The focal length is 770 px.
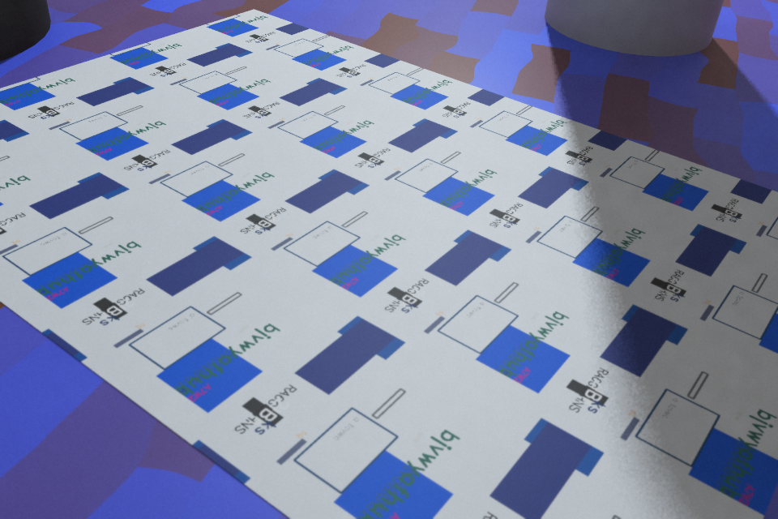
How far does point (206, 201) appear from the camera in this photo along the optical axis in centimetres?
24.6

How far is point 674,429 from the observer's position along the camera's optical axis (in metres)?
0.180

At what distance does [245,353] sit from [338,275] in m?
0.040

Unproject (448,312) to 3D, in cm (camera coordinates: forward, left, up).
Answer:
(20.9, -1.6, -1.4)

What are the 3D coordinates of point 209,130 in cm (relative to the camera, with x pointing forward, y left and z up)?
(28.5, 6.7, 4.8)

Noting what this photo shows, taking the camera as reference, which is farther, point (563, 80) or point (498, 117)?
point (563, 80)

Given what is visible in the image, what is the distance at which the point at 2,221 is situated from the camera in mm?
229

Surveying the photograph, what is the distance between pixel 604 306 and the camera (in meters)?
0.216

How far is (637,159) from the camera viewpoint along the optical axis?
28.8 centimetres

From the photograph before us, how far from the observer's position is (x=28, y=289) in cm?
20.5

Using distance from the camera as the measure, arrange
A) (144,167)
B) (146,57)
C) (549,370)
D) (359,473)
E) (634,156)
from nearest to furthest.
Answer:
(359,473) < (549,370) < (144,167) < (634,156) < (146,57)

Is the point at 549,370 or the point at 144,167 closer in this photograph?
the point at 549,370

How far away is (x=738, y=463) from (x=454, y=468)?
0.213 ft

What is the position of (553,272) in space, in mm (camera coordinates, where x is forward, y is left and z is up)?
(227, -49, -4)

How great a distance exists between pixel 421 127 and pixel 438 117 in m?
0.012

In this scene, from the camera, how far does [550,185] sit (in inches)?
10.56

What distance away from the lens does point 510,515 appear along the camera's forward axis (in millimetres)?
158

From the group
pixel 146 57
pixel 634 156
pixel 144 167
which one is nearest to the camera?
pixel 144 167

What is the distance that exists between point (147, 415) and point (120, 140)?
13.4 centimetres

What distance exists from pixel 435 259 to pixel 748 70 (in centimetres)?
23.2

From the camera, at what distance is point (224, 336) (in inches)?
7.69

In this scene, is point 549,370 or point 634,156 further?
point 634,156

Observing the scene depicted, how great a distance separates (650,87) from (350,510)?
26.1cm
